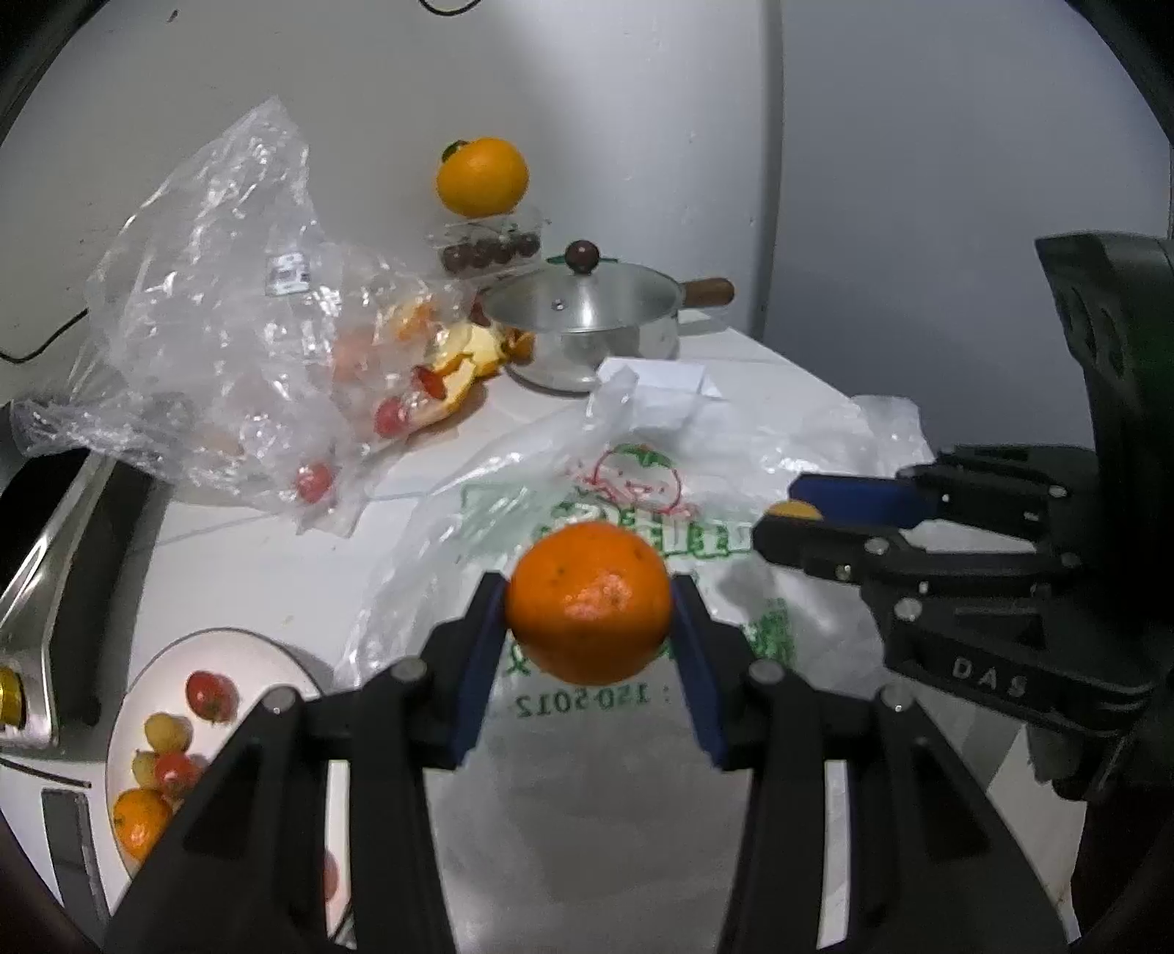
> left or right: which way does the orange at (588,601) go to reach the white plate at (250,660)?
left
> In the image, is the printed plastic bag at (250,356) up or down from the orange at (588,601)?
up
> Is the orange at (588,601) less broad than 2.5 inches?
Yes
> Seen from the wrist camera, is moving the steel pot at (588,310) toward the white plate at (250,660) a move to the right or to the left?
left
